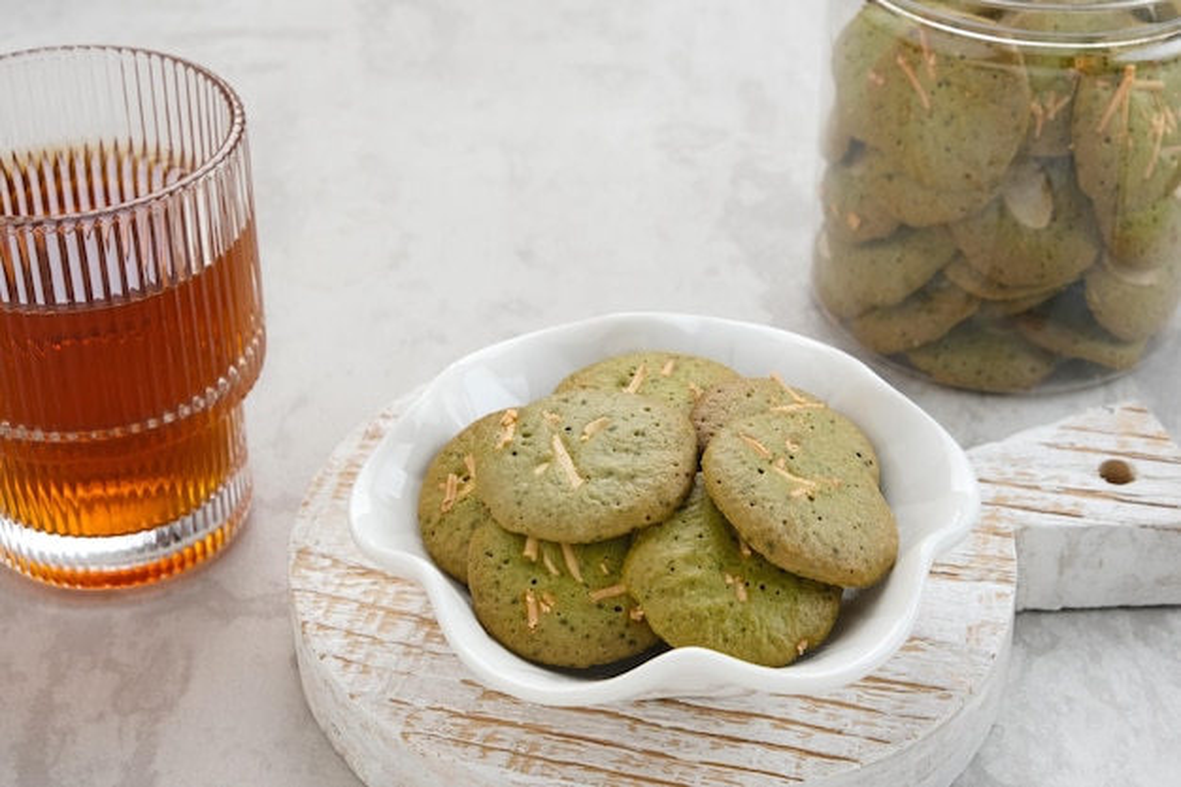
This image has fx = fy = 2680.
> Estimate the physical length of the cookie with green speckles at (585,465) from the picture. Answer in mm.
54 millimetres
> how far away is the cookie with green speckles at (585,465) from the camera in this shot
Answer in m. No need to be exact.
0.65 metres
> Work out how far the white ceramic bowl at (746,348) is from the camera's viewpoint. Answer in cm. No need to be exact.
73 centimetres
